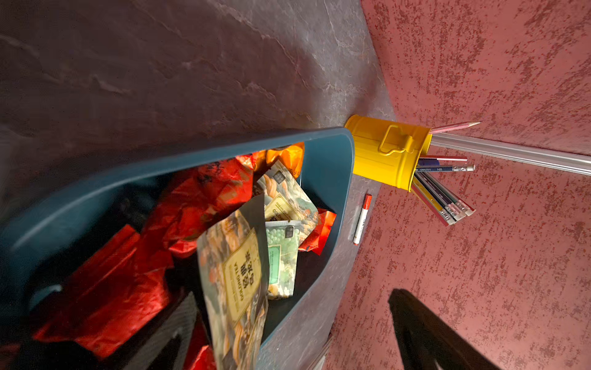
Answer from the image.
The z-distance from the camera to the spot at pixel (165, 51) is 11.8 cm.
Of the spot at pixel (168, 115) and the spot at pixel (234, 76), the camera is closer to the spot at pixel (168, 115).
From the look of it, the spot at pixel (387, 178) is 30.5 cm from the camera.
The spot at pixel (64, 106) lies at roughly 9.4 cm from the camera.
Going straight from the spot at pixel (234, 76) to the spot at pixel (199, 98) covers 3.2 cm.
